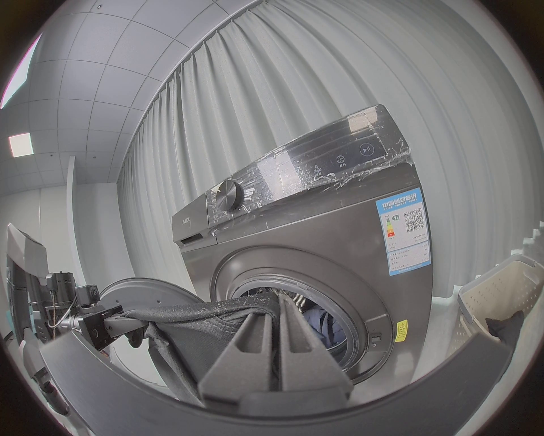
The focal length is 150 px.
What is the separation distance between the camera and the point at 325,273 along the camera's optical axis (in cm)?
22.6

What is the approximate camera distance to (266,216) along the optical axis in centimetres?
24.9

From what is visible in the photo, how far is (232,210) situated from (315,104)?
2.545 ft

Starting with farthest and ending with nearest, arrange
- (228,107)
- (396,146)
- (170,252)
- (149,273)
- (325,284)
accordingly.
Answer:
(149,273) > (170,252) > (228,107) > (325,284) > (396,146)

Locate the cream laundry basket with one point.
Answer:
(505,295)

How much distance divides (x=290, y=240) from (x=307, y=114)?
79.7cm

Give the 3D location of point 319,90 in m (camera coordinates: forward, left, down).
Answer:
(0.638, -0.258, -0.702)

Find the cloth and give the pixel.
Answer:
[193, 329]

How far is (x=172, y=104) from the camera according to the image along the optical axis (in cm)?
122.9

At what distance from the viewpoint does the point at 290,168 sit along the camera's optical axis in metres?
0.219

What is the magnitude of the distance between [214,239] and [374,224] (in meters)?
0.310

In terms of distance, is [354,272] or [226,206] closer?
[354,272]

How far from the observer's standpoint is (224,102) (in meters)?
0.917

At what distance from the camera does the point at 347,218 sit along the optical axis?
0.192 meters

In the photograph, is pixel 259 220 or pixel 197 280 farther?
pixel 197 280

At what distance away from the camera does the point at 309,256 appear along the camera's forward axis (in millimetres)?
232

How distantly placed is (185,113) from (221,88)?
0.472 m

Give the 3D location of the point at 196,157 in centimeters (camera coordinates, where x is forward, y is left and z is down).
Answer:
(107.1, 62.5, -49.4)

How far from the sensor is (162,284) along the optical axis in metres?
0.318
